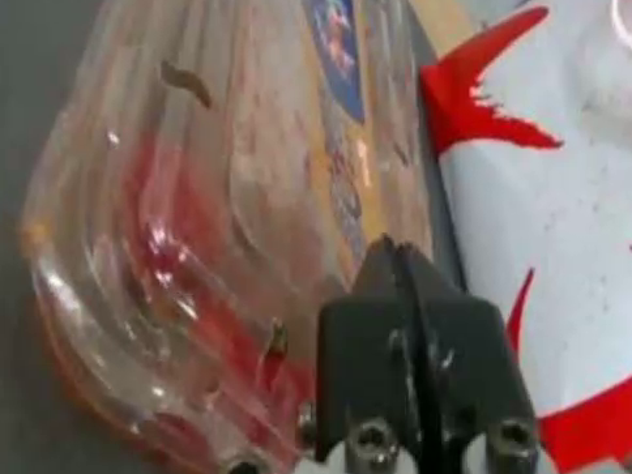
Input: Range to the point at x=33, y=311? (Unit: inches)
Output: 4.6 inches from the camera.
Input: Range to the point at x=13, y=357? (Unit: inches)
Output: 4.2 inches from the camera.
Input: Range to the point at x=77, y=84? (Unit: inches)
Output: 5.3 inches from the camera.
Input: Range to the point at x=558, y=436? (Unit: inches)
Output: 9.9 inches from the camera.
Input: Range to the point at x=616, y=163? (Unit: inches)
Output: 10.2 inches from the camera.
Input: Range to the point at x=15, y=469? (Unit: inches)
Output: 3.9 inches from the camera.
